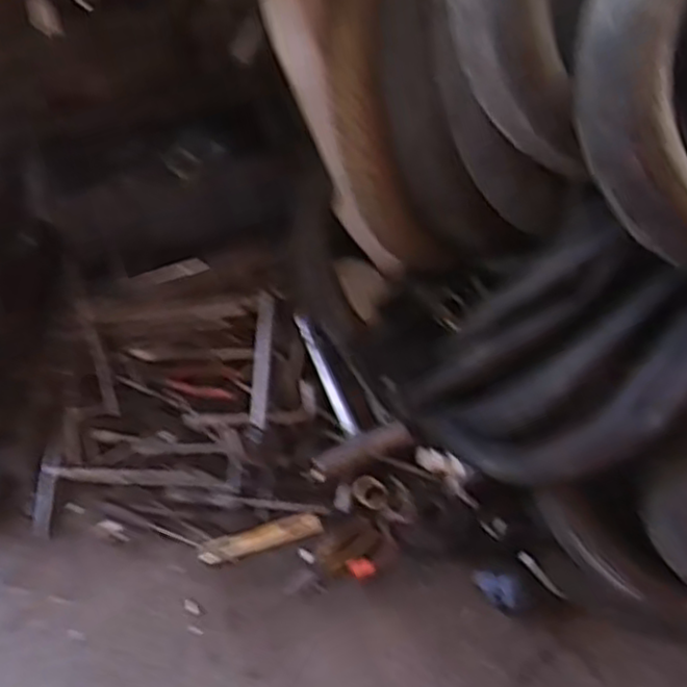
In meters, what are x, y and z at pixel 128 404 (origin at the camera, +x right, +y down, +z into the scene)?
(-0.348, 0.098, 1.190)

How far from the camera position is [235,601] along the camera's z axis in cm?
106.8

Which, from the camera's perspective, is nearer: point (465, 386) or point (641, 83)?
point (641, 83)

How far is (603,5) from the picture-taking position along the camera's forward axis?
2.167 ft

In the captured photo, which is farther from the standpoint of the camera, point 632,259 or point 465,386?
point 465,386

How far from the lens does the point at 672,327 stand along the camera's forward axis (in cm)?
78.8

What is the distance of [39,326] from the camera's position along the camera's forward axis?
46.99 inches

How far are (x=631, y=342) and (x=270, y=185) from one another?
59.8 cm

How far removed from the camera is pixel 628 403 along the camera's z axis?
2.759 ft

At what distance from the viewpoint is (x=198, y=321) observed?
123.2 cm

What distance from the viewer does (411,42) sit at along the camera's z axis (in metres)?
0.86

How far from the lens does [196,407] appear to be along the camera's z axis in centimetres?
116.0

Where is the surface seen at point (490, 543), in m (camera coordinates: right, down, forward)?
(0.204, 0.282, 1.075)

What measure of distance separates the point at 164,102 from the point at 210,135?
89mm

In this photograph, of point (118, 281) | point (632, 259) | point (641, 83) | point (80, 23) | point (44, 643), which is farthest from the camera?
point (118, 281)

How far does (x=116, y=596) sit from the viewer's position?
1.08 meters

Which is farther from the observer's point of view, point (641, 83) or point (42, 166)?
point (42, 166)

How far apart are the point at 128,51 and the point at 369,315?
523 millimetres

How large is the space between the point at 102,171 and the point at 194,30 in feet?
0.87

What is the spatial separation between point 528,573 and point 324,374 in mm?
410

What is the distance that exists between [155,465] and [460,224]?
596 mm

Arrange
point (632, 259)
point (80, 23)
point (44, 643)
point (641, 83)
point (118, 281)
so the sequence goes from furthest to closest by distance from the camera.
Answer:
point (118, 281) → point (44, 643) → point (80, 23) → point (632, 259) → point (641, 83)

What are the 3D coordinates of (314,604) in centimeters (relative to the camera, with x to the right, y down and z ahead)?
(-4.4, 36.9, 106.7)
